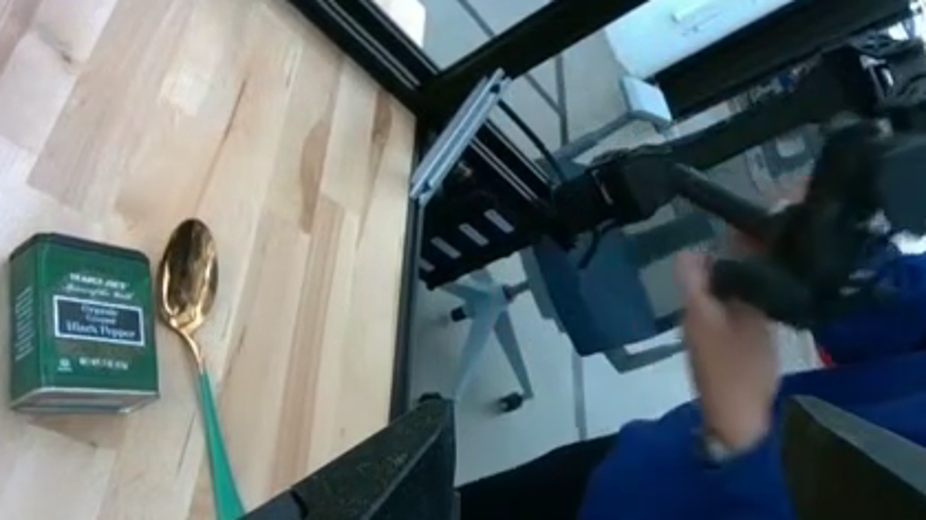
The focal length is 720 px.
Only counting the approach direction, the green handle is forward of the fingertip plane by 25 centimetres.
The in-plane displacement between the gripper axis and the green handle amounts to 20 centimetres to the left and 18 centimetres down.
